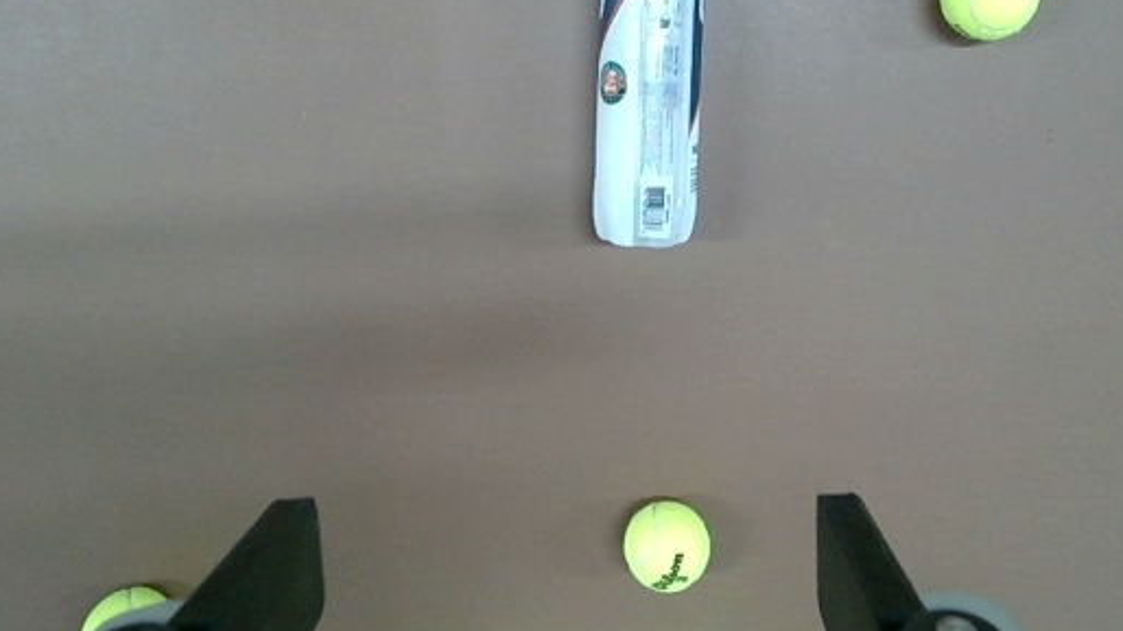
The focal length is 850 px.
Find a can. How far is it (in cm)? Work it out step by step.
Location: (649, 94)
Edges: (597, 93), (698, 97)
Span in pixels = √((698 - 597)² + (97 - 93)²) = 101 px
True span ≈ 7.1 cm
Depth = focal length · true span / span in pixels = 850 · 7.1 / 101 = 59.8 cm
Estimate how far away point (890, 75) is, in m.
0.65
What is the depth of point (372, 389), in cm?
68.8
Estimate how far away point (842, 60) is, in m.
0.65
